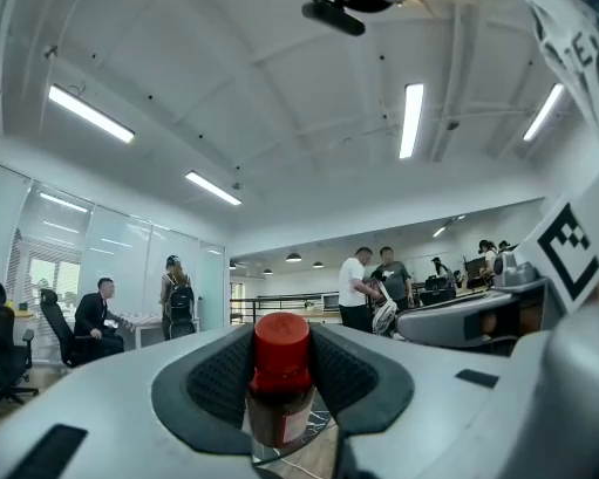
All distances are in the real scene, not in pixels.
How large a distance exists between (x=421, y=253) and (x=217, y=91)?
6.872 meters

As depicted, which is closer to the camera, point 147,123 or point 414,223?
point 147,123

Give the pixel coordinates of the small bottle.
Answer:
[281, 394]

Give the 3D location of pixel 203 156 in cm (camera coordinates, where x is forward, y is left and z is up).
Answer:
(272.7, 169.4, 151.7)

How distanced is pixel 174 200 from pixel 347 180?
3776mm

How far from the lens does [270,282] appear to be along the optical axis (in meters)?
5.889

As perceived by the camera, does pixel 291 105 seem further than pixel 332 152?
No

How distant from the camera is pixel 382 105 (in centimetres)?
234.0

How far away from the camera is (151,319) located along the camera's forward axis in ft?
5.891

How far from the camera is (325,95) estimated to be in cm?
228.4

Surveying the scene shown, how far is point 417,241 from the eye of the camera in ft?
18.594

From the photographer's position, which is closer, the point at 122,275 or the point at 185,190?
the point at 122,275

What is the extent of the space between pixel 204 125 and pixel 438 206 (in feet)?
14.888

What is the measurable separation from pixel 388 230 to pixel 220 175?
11.883 feet

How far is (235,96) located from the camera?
2.080 metres

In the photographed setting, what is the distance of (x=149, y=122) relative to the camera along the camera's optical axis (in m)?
1.780

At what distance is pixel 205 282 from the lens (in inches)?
150.14

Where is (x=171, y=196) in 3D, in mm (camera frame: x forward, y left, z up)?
(3056, 2619, 918)
